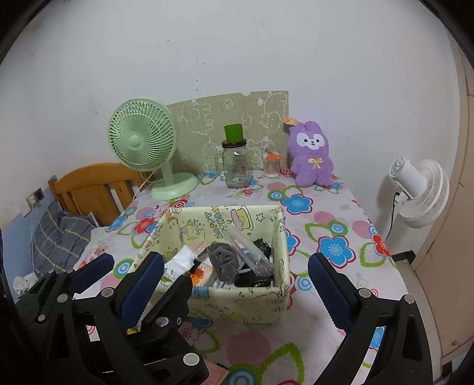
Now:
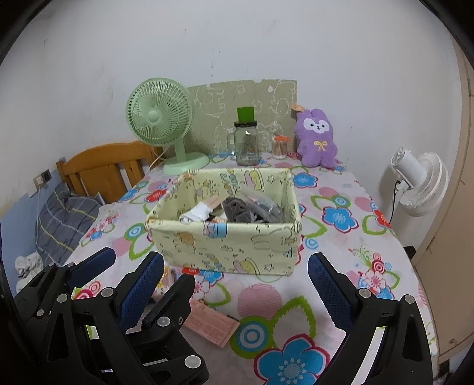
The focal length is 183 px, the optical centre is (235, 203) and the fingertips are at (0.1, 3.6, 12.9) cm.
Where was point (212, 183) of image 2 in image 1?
[197, 222]
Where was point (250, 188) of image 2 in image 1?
[237, 229]
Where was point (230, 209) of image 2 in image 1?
[215, 257]
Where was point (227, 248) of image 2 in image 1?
[212, 306]
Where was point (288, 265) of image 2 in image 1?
[277, 316]
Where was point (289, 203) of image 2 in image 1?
[278, 254]
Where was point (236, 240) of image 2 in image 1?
[220, 301]
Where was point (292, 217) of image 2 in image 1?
[280, 276]
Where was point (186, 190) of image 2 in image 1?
[170, 231]
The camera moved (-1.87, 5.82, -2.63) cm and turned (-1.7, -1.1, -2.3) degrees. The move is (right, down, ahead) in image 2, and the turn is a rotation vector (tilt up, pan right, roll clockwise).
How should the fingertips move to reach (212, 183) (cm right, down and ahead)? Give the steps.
Match in image 1: (197, 222)
Lens distortion: small
Corrected for the turn = (197, 222) rotated by (1.7, 1.1, 2.3) degrees = (200, 215)
Disparity in y = 215 - 183 = 32 px
Pixels from centre = 215 - 203 = 12 px
Depth = (focal length * move down - pixels from centre * move ahead) / disparity = (183 * 5.82 - 12 * (-2.63)) / 32 = (1065.06 - (-31.56)) / 32 = 1096.62 / 32 = 34.3 cm
Right of the camera = (x - centre x) * depth / focal length = (212 - 235) * 34.3 / 183 = -4.3 cm
Down from the camera = (y - centre y) * depth / focal length = (183 - 203) * 34.3 / 183 = -3.7 cm
From the fingertips = (right, down, depth) - fingertips = (-4.3, -3.7, 34.3) - (0.1, 3.6, 12.9) = (-4.4, -7.3, 21.4) cm
Between the fingers? no
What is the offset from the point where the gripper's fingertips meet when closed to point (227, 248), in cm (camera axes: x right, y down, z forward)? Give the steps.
Match in image 1: (212, 306)
Lens distortion: too large to triangulate
Estimated depth ≈ 21.8 cm
Right of the camera = (x - centre x) * depth / focal length = (227 - 235) * 21.8 / 183 = -1.0 cm
Down from the camera = (y - centre y) * depth / focal length = (248 - 203) * 21.8 / 183 = 5.4 cm
From the fingertips = (right, down, depth) - fingertips = (-1.0, 5.4, 21.8) - (0.1, 3.6, 12.9) = (-1.1, 1.8, 8.9) cm
Between the fingers? no
